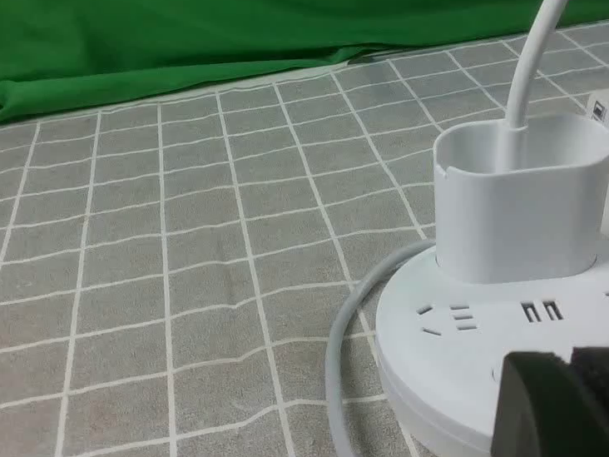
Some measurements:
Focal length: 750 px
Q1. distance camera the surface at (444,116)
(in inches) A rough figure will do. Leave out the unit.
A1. 21

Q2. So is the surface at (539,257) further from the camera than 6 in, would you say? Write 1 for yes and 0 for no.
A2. 1

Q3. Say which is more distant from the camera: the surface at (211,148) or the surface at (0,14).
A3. surface at (0,14)

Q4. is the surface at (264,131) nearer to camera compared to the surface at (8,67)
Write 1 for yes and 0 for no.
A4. 1

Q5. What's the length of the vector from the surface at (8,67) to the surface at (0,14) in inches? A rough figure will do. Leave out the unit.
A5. 2

